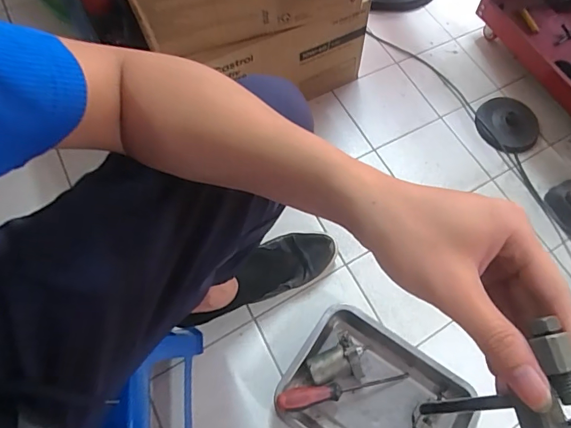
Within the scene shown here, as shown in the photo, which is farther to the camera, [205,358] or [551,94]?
[551,94]

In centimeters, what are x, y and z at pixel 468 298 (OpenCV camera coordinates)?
(9.0, 4.1, 19.6)

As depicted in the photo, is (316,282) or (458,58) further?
(458,58)

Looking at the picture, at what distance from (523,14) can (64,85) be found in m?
1.036

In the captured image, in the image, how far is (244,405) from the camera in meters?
0.762

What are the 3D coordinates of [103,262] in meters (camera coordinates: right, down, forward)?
(-0.142, 0.037, 0.378)

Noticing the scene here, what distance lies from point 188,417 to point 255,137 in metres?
0.631

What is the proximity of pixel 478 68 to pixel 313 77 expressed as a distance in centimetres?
46.5

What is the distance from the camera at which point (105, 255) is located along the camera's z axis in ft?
1.252

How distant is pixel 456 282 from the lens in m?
0.198

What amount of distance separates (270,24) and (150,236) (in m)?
0.509

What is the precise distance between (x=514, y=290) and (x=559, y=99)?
3.113ft

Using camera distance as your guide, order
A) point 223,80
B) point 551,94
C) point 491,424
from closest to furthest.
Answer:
point 223,80 → point 491,424 → point 551,94

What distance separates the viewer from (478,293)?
0.640 feet

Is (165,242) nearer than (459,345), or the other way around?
(165,242)

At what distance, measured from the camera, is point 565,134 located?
2.987 ft

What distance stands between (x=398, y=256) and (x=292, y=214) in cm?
64.3

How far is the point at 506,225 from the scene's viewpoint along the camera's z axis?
0.651 ft

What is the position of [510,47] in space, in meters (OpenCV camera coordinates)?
(0.591, -0.436, 0.971)

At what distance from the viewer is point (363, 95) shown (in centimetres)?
99.4

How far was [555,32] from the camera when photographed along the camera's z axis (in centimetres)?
93.8

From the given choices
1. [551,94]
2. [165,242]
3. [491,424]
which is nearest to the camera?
[165,242]

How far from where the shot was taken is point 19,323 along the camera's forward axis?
0.381 meters
